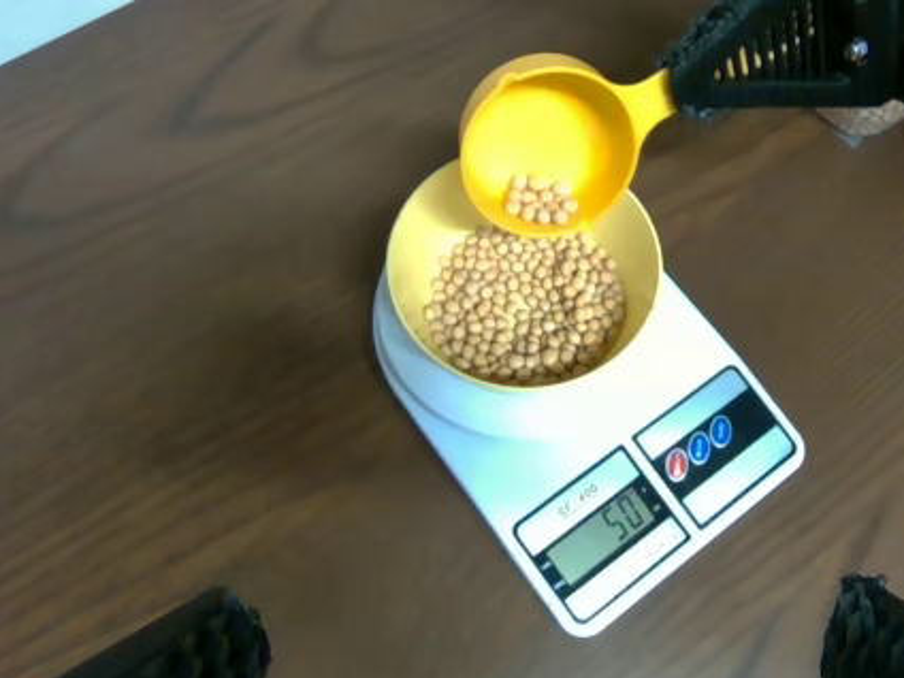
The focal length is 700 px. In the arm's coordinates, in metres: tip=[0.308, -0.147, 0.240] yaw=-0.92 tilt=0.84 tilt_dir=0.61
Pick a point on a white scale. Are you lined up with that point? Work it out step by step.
White scale: at (612, 470)
Where the gripper would land, going straight down: (520, 654)
Offset right in the image ≈ 0.042 m
Offset up in the image ≈ 0.085 m
Image right, in the arm's axes = (cos(yaw), sin(yaw)) = (cos(-0.92), sin(-0.92)) = (0.606, -0.796)
Image up, in the arm's axes = (-sin(yaw), cos(yaw)) = (0.796, 0.606)
Move = offset right × image right + offset up × image up = 0.042 × (0.606, -0.796) + 0.085 × (0.796, 0.606) = (0.093, 0.018) m
Goal = tip + move = (0.308, -0.147) + (0.093, 0.018) = (0.401, -0.129) m
Distance to move = √(0.093² + 0.018²) = 0.095 m
Lined up (within 0.02 m)? 0.095 ≥ 0.02, so no
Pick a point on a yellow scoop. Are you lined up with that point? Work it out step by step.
Yellow scoop: at (555, 126)
Where the gripper would land, going straight down: (520, 654)
Offset right in the image ≈ 0.005 m
Offset up in the image ≈ 0.177 m
Image right, in the arm's axes = (cos(yaw), sin(yaw)) = (cos(-0.92), sin(-0.92)) = (0.606, -0.796)
Image up, in the arm's axes = (-sin(yaw), cos(yaw)) = (0.796, 0.606)
Move = offset right × image right + offset up × image up = 0.005 × (0.606, -0.796) + 0.177 × (0.796, 0.606) = (0.144, 0.103) m
Goal = tip + move = (0.308, -0.147) + (0.144, 0.103) = (0.452, -0.044) m
Distance to move = √(0.144² + 0.103²) = 0.177 m
Lined up (within 0.02 m)? 0.177 ≥ 0.02, so no
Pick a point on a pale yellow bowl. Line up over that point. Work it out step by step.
Pale yellow bowl: at (438, 220)
Where the gripper would land, going straight down: (520, 654)
Offset right in the image ≈ -0.046 m
Offset up in the image ≈ 0.189 m
Image right, in the arm's axes = (cos(yaw), sin(yaw)) = (cos(-0.92), sin(-0.92)) = (0.606, -0.796)
Image up, in the arm's axes = (-sin(yaw), cos(yaw)) = (0.796, 0.606)
Move = offset right × image right + offset up × image up = -0.046 × (0.606, -0.796) + 0.189 × (0.796, 0.606) = (0.123, 0.151) m
Goal = tip + move = (0.308, -0.147) + (0.123, 0.151) = (0.431, 0.004) m
Distance to move = √(0.123² + 0.151²) = 0.195 m
Lined up to begin with (within 0.02 m)? 0.195 ≥ 0.02, so no
